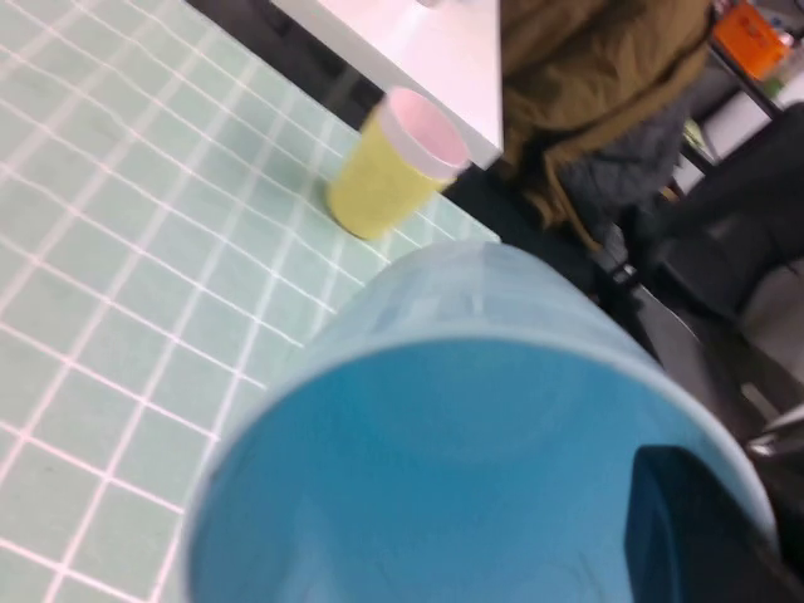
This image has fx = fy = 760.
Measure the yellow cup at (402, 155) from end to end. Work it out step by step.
Actual span ≈ 11.7 cm
Endpoints: (341, 224), (442, 113)
Apparent span = √((442 − 341)² + (224 − 113)²) = 150 px
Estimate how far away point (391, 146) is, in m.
0.540
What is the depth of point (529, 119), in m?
1.654
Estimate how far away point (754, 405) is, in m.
2.899
